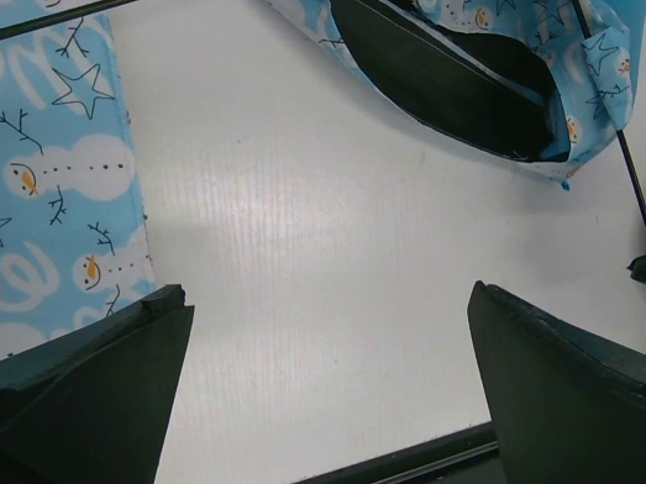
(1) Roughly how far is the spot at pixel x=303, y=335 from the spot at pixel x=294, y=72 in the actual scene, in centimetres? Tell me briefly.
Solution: About 17.7 cm apart.
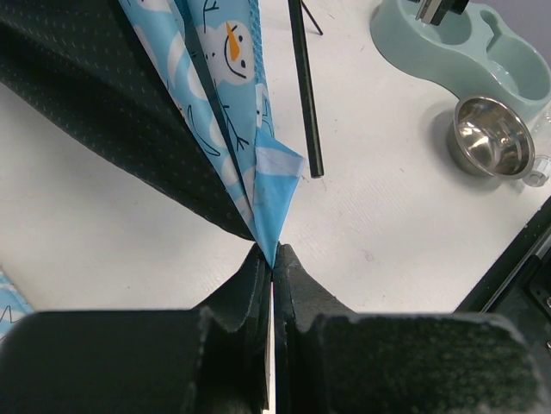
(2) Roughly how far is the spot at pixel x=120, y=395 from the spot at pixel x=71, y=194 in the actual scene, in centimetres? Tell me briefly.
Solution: About 34.6 cm apart.
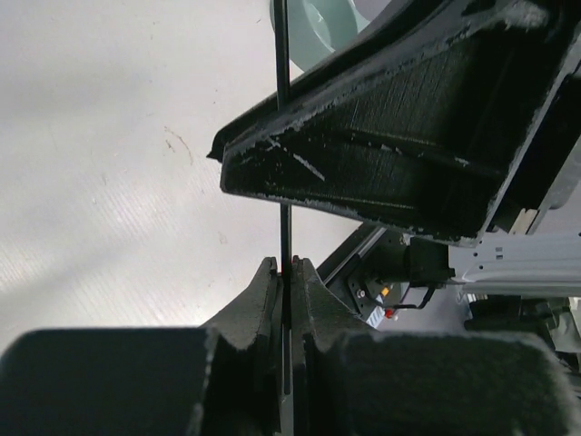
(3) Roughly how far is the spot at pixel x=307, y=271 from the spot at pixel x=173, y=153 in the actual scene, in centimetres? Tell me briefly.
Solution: About 30.6 cm apart.
